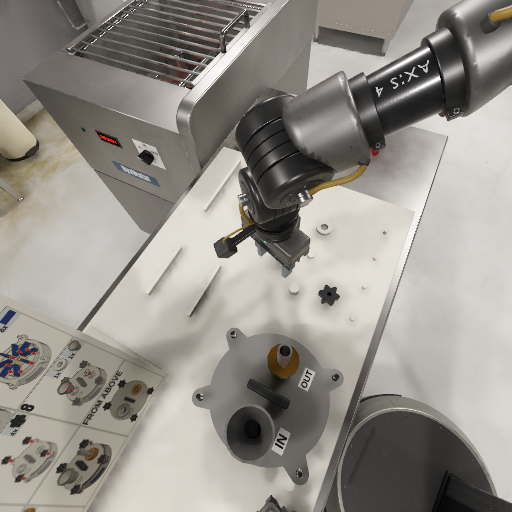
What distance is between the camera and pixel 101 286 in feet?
5.103

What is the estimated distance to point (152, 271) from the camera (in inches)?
24.10

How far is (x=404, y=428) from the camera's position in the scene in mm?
968

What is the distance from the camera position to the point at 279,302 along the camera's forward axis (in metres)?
0.564

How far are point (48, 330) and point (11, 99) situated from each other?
102.93 inches

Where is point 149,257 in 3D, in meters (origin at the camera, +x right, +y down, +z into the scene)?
(-0.232, 0.003, 0.628)

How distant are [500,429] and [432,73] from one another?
1529mm

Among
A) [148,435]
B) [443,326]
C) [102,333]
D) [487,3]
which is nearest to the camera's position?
[487,3]

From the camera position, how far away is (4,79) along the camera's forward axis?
2.020 metres

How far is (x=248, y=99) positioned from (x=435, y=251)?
126.9cm

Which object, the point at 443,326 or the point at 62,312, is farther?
the point at 62,312

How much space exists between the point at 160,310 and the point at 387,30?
8.756 feet

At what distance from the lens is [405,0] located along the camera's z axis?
6.567ft

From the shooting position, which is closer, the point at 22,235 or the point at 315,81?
the point at 22,235

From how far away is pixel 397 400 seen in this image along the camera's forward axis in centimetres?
104.0

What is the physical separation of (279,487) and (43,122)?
2.803 meters

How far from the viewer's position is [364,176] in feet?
2.323

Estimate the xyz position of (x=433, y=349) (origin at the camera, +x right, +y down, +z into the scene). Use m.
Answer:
(0.809, 0.426, 1.311)

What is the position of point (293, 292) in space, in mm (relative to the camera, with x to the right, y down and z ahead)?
(73, 71, 557)

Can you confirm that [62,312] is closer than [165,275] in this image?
No

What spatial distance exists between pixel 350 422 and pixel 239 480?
0.197 metres

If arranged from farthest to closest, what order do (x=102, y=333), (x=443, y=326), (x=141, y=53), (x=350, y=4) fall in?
1. (x=350, y=4)
2. (x=443, y=326)
3. (x=141, y=53)
4. (x=102, y=333)

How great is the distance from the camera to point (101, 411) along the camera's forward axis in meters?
0.431
